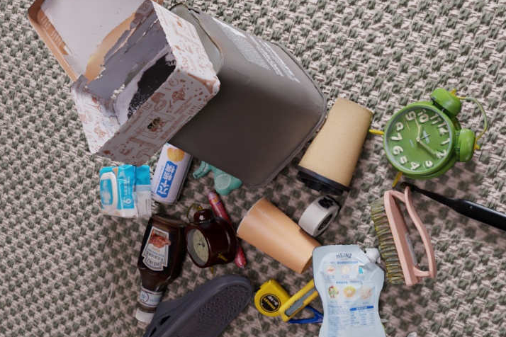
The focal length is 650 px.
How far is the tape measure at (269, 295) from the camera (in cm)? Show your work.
Edges: (278, 282), (260, 313)
Physical size parallel to the image plane: about 5.9 cm
Size in the image = sqrt((278 - 260)^2 + (313 - 282)^2) = 36 px
Distance from the camera = focal length * physical size / size in the image = 650 * 5.9 / 36 = 106.5 cm
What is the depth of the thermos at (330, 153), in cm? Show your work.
Edges: (349, 100), (318, 191)
Physical size parallel to the image plane: about 14.7 cm
Size in the image = sqrt((349 - 318)^2 + (191 - 100)^2) = 96 px
Distance from the camera = focal length * physical size / size in the image = 650 * 14.7 / 96 = 99.5 cm
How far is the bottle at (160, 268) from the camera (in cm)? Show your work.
Edges: (172, 216), (144, 323)
Physical size parallel to the image plane: about 19.7 cm
Size in the image = sqrt((172 - 144)^2 + (323 - 216)^2) = 111 px
Distance from the camera = focal length * physical size / size in the image = 650 * 19.7 / 111 = 115.4 cm
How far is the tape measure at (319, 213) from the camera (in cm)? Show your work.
Edges: (333, 197), (306, 232)
Physical size parallel to the image plane: about 6.9 cm
Size in the image = sqrt((333 - 306)^2 + (232 - 197)^2) = 44 px
Distance from the camera = focal length * physical size / size in the image = 650 * 6.9 / 44 = 101.9 cm
